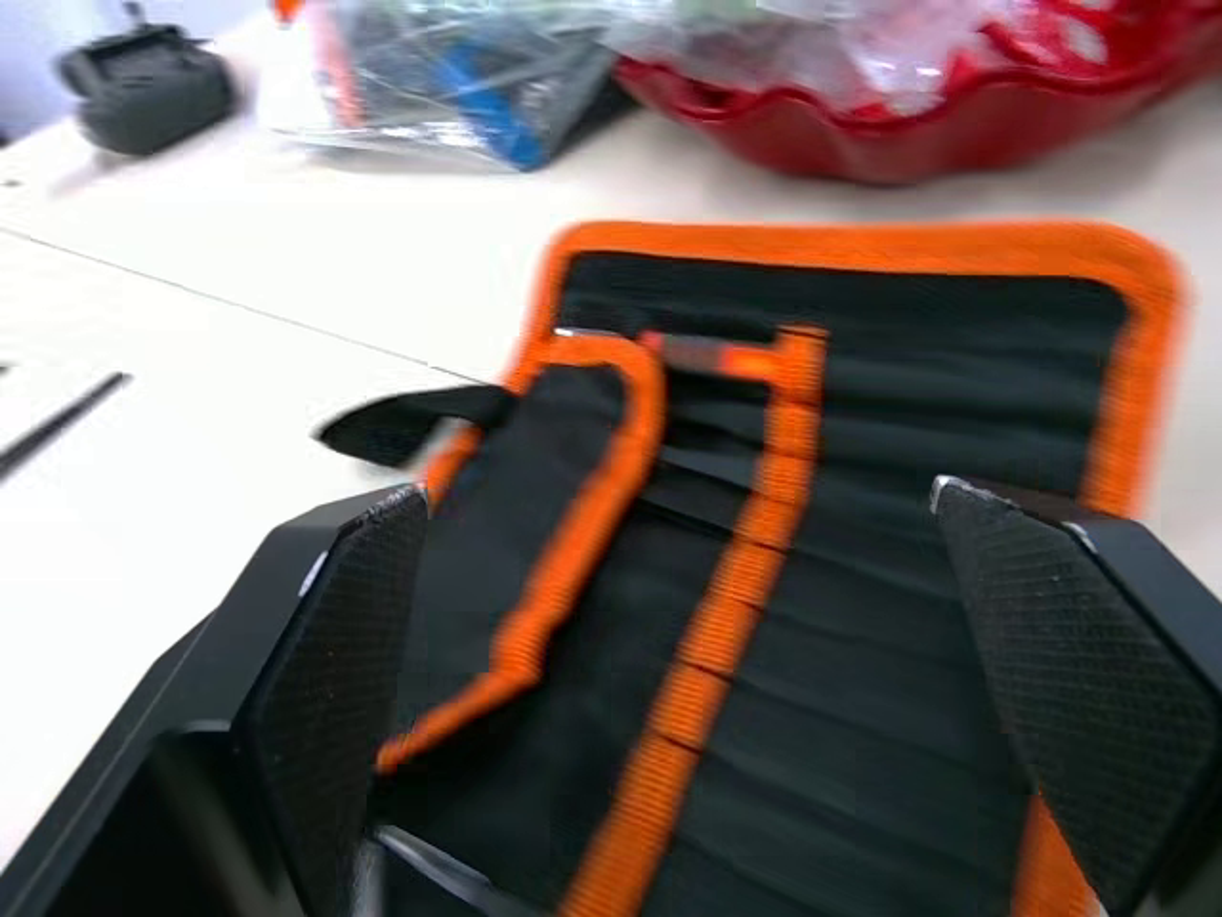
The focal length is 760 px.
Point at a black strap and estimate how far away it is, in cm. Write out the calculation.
Location: (384, 430)
Opposite edges: (339, 452), (500, 388)
Size in pixels = sqrt((500 - 339)**2 + (452 - 388)**2) = 173 px
Real size ~ 5.2 cm
Depth = focal length * real size / size in pixels = 760 * 5.2 / 173 = 22.8 cm
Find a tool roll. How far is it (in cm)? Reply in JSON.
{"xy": [694, 696], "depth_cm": 14.9}
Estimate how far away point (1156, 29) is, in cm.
21.5
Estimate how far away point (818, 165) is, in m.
0.25
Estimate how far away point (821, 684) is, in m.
0.14
